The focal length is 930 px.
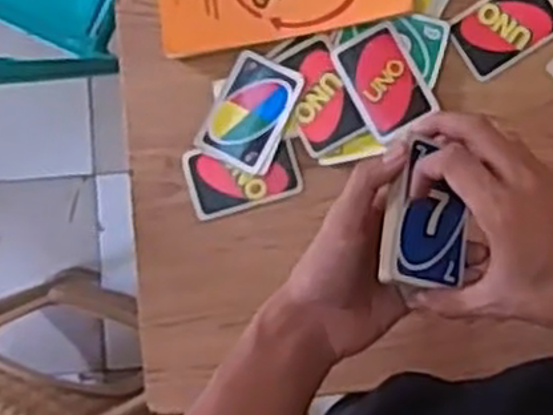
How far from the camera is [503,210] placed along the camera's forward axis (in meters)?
0.47

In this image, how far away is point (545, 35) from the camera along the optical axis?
686 millimetres

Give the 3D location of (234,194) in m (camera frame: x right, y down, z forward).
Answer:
(-0.028, -0.011, 0.752)

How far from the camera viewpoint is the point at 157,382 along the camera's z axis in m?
0.78

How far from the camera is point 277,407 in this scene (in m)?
0.52

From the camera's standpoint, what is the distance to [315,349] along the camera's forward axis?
0.54 metres

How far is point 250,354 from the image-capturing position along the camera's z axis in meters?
0.53

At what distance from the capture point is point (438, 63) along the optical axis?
708 mm

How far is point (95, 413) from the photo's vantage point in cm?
109.1

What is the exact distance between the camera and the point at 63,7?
105.9cm

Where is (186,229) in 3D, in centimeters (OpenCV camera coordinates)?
(-6.3, 1.6, 76.1)

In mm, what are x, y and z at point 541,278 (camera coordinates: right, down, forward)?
(138, 38, 474)

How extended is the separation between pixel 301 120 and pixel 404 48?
9.7 centimetres

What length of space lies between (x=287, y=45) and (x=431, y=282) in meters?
0.28

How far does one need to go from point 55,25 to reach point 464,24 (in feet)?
1.70
